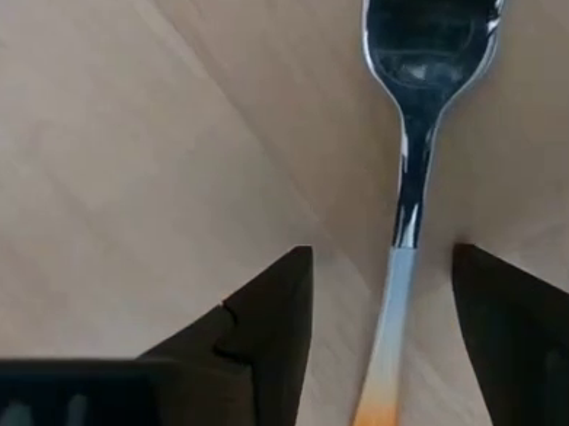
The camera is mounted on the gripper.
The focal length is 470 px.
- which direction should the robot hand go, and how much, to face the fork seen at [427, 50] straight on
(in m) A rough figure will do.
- 0.01 metres right, 0.05 metres up
